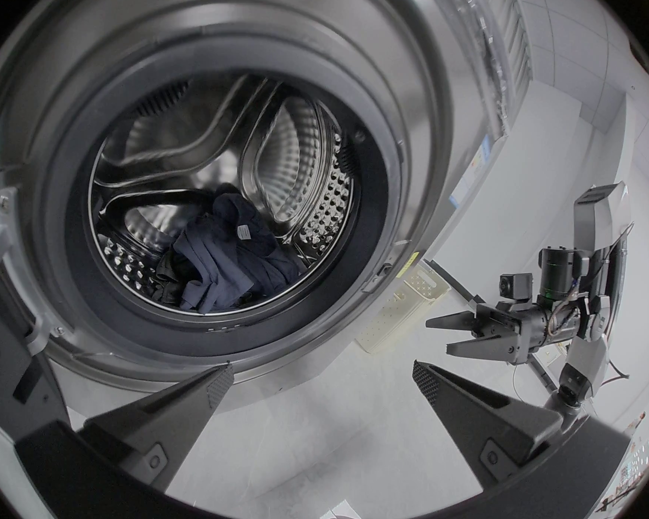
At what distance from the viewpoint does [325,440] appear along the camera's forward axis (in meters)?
0.400

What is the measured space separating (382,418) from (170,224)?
0.820 meters

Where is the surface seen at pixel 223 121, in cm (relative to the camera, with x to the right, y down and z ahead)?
(-17.3, -24.2, 26.7)

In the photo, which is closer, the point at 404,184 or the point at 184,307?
the point at 404,184

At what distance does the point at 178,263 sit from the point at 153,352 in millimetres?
202

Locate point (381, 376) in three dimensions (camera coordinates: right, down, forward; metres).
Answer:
(0.227, 0.457, 0.666)

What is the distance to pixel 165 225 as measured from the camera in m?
0.326

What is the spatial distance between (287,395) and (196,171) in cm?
59.8

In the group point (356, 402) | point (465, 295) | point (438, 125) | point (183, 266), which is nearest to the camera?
point (438, 125)

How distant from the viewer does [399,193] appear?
0.591 feet

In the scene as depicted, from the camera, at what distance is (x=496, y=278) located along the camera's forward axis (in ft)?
5.875

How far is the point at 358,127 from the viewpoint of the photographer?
12.1 centimetres

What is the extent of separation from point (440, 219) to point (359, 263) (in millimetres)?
147

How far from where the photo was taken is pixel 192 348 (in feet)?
0.627

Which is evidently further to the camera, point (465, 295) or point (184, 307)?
point (465, 295)

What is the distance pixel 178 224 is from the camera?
13.54 inches

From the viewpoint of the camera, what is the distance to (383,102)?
0.361 feet
